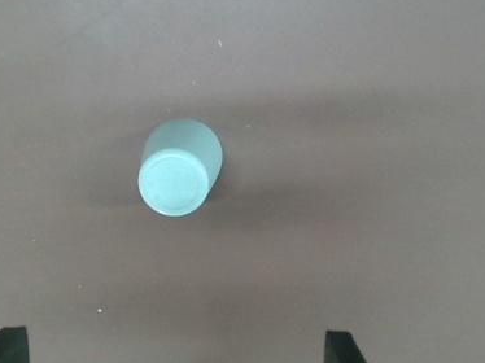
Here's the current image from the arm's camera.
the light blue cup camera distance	0.389 m
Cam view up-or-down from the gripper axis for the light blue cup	up
